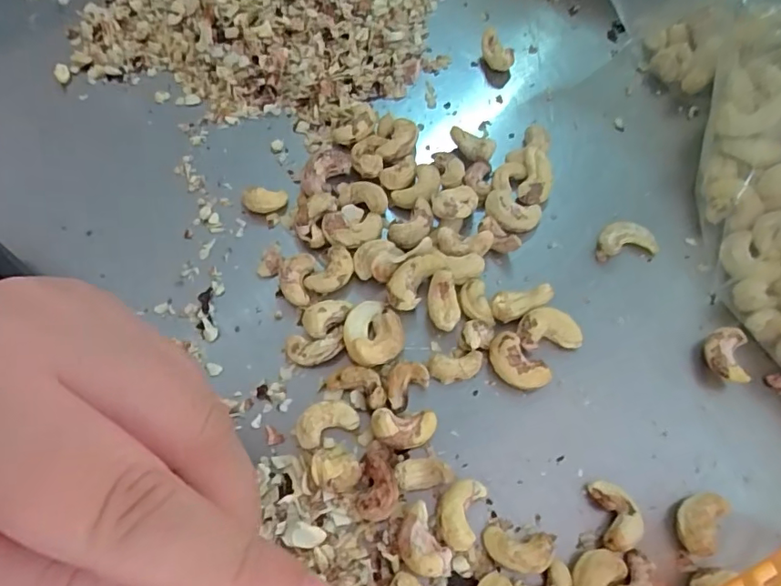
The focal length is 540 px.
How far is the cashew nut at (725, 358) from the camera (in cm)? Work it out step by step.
Endpoints: (726, 326), (726, 381)
Real size: about 2.3 cm
Size in pixels = 381 - 326 = 55 px
Distance from the camera = focal length * real size / size in pixels = 540 * 2.3 / 55 = 22.6 cm
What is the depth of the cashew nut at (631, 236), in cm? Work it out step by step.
Endpoints: (595, 250), (657, 243)
Real size: about 2.9 cm
Size in pixels = sqrt((657 - 595)^2 + (250 - 243)^2) = 62 px
Distance from the camera = focal length * real size / size in pixels = 540 * 2.9 / 62 = 25.3 cm
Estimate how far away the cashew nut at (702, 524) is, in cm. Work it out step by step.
Endpoints: (702, 492), (702, 556)
Real size: about 2.4 cm
Size in pixels = 556 - 492 = 64 px
Distance from the camera = focal length * real size / size in pixels = 540 * 2.4 / 64 = 20.2 cm
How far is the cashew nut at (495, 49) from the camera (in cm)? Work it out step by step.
Endpoints: (481, 37), (510, 68)
Real size: about 2.4 cm
Size in pixels = sqrt((510 - 481)^2 + (68 - 37)^2) = 42 px
Distance from the camera = focal length * real size / size in pixels = 540 * 2.4 / 42 = 30.9 cm
